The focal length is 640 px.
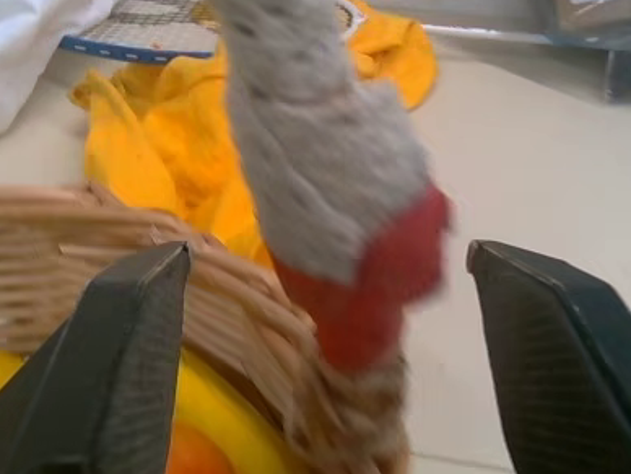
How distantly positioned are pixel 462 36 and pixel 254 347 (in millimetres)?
404

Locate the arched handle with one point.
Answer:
[309, 152]

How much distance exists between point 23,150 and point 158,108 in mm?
105

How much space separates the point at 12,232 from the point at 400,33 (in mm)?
273

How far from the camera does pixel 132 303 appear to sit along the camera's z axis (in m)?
0.075

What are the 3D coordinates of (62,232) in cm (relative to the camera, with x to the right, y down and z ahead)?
(-7.4, -0.2, 18.4)

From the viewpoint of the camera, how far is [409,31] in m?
0.388

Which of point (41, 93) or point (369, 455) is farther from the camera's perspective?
point (41, 93)

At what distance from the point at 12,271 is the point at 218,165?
122 mm

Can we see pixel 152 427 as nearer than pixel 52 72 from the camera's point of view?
Yes

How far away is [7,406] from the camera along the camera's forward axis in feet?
0.207

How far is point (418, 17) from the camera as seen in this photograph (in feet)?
1.681

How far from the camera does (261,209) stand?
0.099 m

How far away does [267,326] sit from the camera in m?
0.160

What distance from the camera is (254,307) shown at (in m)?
0.161

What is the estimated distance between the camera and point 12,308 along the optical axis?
193mm

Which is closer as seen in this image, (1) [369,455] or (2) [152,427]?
(2) [152,427]

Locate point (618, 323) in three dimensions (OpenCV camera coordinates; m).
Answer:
(0.033, 0.009, 0.072)
